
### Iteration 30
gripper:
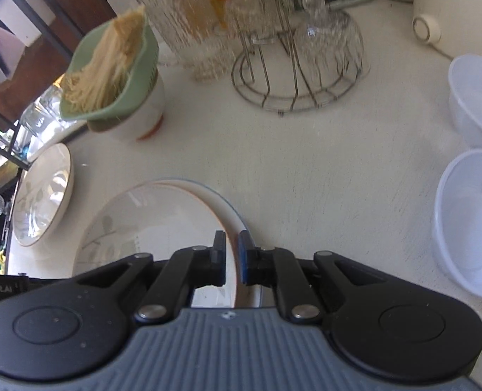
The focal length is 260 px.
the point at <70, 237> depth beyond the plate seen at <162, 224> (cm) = 5.4
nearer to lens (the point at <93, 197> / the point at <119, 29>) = point at <119, 29>
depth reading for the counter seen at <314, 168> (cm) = 24.0
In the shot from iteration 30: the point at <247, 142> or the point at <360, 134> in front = point at <360, 134>

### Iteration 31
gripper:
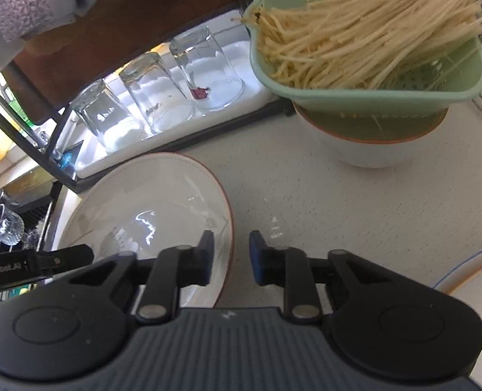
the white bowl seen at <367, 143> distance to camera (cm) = 12.7
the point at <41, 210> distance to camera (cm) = 35.3
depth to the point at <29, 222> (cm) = 37.7

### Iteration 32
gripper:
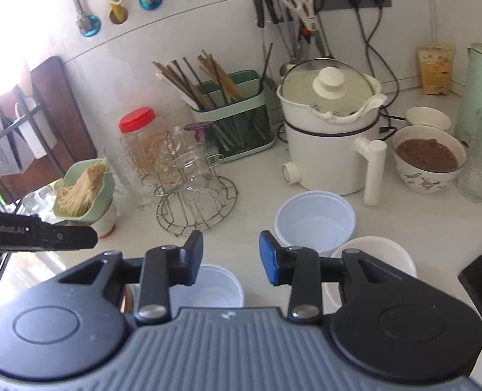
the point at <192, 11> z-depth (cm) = 46.6
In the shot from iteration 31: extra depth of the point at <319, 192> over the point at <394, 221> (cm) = 3.3
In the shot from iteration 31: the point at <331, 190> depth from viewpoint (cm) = 19.1
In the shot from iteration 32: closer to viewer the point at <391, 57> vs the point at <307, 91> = point at <307, 91>
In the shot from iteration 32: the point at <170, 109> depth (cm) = 54.6
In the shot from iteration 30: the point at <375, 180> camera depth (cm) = 21.5
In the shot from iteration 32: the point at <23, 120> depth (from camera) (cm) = 38.2
